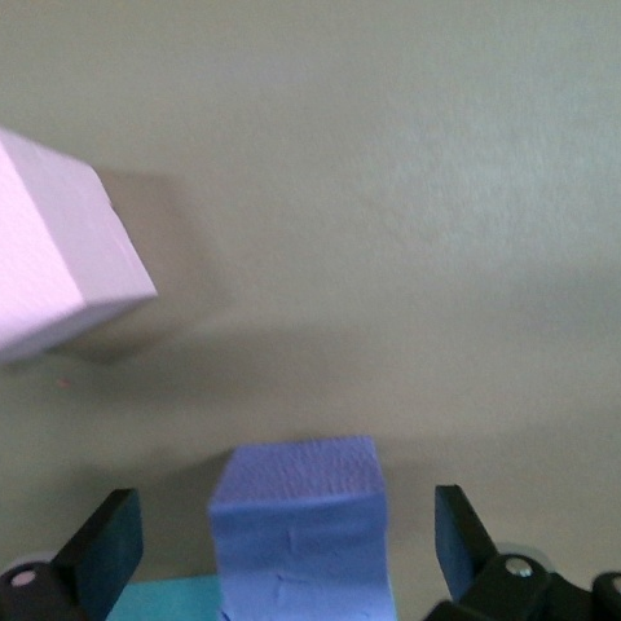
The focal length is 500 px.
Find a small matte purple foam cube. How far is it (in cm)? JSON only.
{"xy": [298, 510], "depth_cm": 16.0}
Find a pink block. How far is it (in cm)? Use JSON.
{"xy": [22, 259], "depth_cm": 15.1}
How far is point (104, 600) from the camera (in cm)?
12.3
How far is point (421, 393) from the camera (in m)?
0.22
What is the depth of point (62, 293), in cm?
15.2
